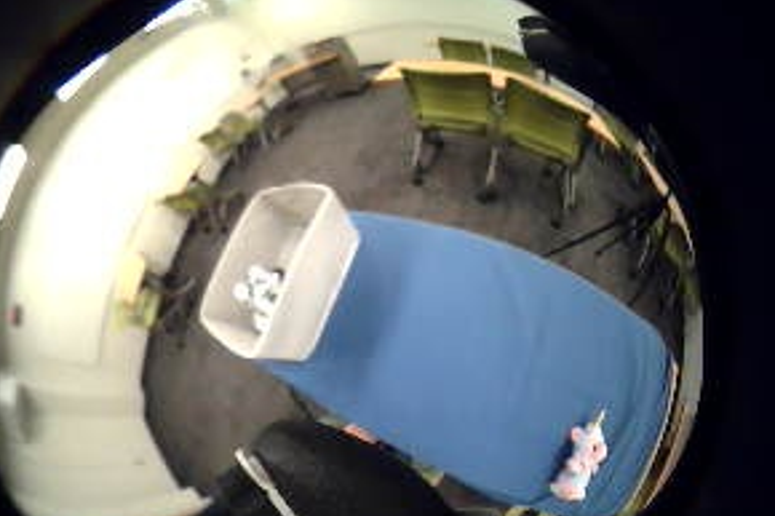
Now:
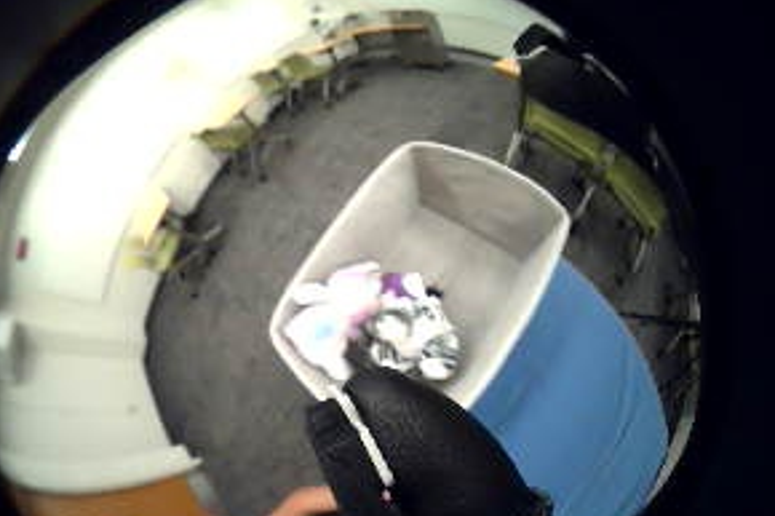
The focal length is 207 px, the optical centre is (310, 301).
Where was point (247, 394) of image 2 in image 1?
[241, 424]
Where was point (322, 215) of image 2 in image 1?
hidden
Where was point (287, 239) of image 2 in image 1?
hidden
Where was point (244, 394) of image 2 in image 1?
[238, 424]
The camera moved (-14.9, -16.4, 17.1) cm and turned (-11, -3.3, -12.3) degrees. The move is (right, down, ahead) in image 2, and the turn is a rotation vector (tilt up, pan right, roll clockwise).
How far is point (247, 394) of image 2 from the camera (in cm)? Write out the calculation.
Same point in image 1: (241, 424)
Lens distortion: too large to triangulate
Depth by eye ≈ 152.6 cm
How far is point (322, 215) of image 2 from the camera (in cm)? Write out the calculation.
Same point in image 1: hidden, so can't triangulate
Depth by eye ≈ 141.3 cm
